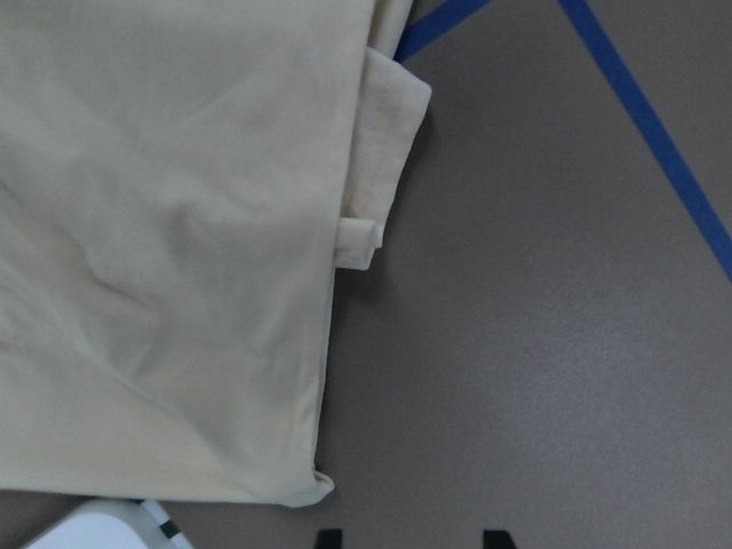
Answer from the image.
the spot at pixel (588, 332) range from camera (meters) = 0.234
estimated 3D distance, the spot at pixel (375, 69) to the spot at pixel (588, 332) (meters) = 0.145
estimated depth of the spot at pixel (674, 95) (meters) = 0.226
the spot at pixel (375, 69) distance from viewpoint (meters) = 0.209
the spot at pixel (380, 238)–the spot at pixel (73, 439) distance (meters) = 0.158
